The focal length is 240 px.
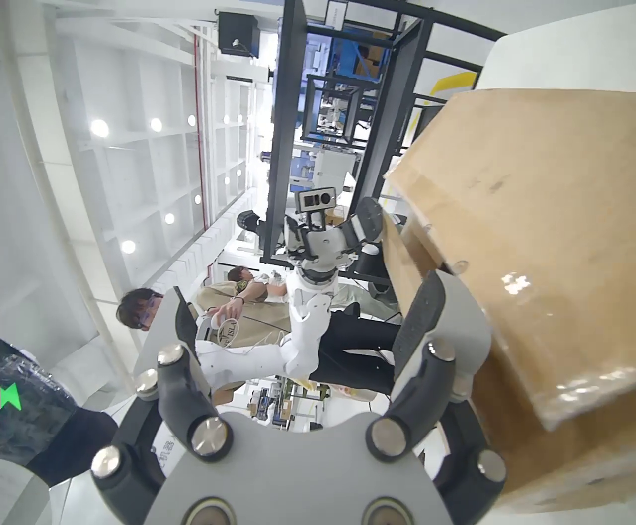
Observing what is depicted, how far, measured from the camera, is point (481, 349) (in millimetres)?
69

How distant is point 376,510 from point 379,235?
28.0 centimetres

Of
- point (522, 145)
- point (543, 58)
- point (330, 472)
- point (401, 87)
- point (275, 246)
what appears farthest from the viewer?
point (275, 246)

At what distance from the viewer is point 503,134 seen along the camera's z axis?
0.585 feet

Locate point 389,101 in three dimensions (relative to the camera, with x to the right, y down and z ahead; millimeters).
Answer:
(253, -509, 743)

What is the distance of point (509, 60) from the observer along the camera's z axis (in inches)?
14.77

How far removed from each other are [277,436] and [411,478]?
34 mm

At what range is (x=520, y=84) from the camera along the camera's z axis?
13.70 inches

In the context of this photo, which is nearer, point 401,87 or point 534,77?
point 534,77

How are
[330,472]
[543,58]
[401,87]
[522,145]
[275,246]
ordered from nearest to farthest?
1. [330,472]
2. [522,145]
3. [543,58]
4. [401,87]
5. [275,246]

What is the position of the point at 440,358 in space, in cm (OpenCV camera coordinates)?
(3.6, 2.7, 6.4)

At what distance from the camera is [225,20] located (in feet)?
8.51

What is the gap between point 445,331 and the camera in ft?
0.23

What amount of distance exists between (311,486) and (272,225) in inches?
32.35

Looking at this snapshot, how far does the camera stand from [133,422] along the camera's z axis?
0.219 feet

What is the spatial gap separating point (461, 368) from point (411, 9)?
2.613 ft

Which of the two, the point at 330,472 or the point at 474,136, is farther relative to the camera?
the point at 474,136

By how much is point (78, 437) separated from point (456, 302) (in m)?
0.57

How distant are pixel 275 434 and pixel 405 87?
0.77 meters

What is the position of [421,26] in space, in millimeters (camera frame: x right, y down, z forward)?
(271, -571, 533)

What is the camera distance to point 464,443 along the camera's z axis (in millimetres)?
66

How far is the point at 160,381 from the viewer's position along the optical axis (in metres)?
0.07

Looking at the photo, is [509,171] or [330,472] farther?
[509,171]
